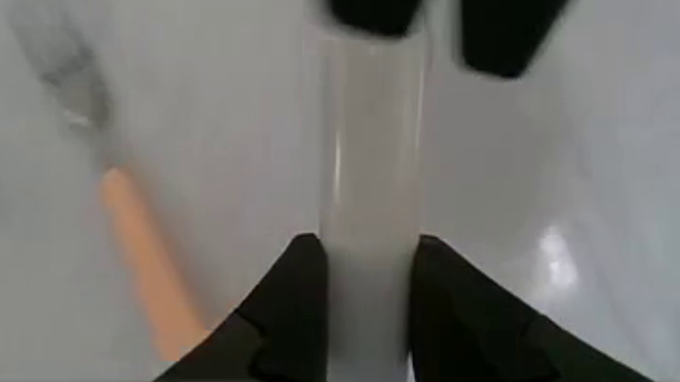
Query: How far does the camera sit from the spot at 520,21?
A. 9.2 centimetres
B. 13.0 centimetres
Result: A
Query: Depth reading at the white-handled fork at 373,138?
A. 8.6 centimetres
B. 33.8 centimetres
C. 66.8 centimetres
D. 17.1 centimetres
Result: A
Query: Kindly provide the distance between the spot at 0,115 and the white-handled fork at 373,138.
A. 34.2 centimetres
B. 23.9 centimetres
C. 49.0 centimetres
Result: B
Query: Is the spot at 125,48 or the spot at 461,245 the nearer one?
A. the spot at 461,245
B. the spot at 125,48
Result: A
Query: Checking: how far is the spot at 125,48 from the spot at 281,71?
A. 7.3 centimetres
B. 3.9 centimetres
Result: A
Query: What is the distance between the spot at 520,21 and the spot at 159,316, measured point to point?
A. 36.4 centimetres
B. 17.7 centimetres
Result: B
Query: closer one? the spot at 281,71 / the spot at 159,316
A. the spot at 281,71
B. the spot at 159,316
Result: B
